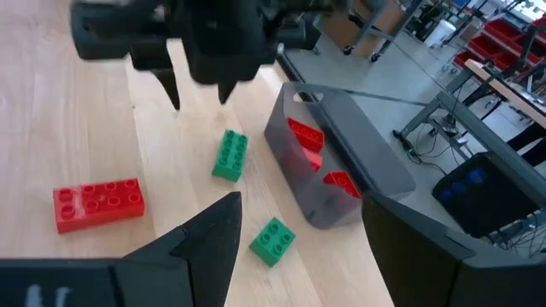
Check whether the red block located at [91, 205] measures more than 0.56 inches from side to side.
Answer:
Yep
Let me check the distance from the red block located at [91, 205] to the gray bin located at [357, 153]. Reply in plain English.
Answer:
The distance is about 13.6 inches.
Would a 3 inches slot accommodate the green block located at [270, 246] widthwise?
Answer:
Yep
